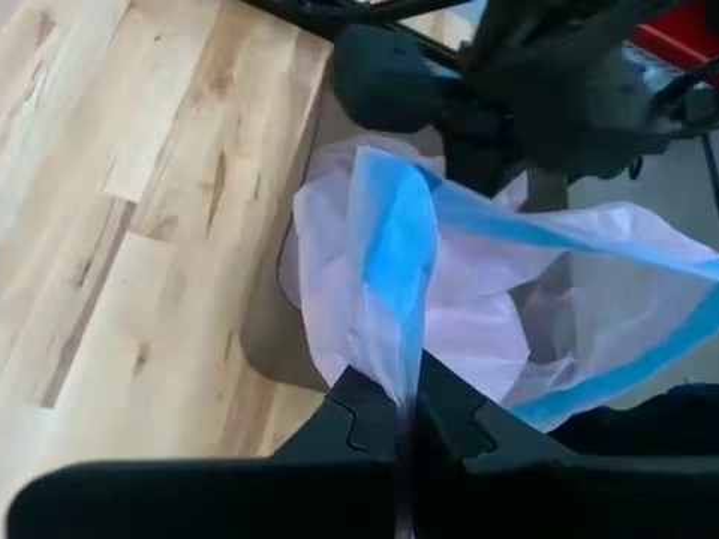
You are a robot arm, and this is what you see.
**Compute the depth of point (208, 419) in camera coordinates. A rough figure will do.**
42 centimetres

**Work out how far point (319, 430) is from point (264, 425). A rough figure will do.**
40 centimetres

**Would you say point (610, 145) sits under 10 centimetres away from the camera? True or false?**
false

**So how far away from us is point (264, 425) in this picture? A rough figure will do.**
44 centimetres

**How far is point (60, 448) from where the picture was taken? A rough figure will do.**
37 centimetres

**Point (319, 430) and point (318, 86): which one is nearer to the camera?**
point (319, 430)

